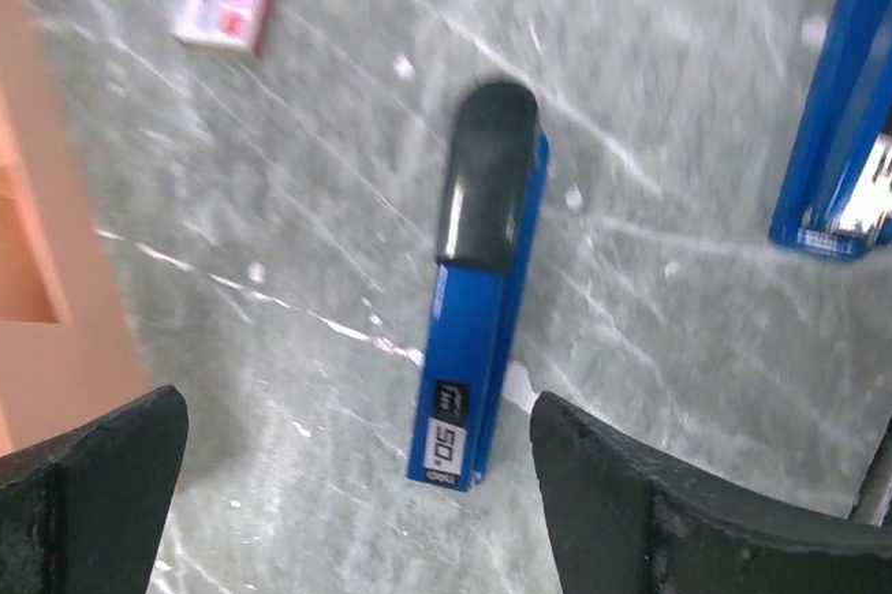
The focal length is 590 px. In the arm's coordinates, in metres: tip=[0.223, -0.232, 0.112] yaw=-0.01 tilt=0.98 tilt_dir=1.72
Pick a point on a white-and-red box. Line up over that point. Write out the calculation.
White-and-red box: pixel (202, 30)
Spot straight below the gripper: (423, 390)
Error right in the picture ≈ -0.102 m
Error up in the picture ≈ 0.163 m
Picture right, in the arm's axes = (cos(yaw), sin(yaw)) = (cos(-0.01), sin(-0.01)) = (1.000, -0.010)
Picture up, in the arm's axes = (-sin(yaw), cos(yaw)) = (0.010, 1.000)
Move = error right × picture right + error up × picture up = -0.102 × (1.000, -0.010) + 0.163 × (0.010, 1.000) = (-0.100, 0.164) m
Target = tip + move = (0.223, -0.232) + (-0.100, 0.164) = (0.123, -0.068) m
Distance to move = √((-0.100)² + 0.164²) = 0.192 m
Lined up already (within 0.02 m)? 0.192 ≥ 0.02, so no
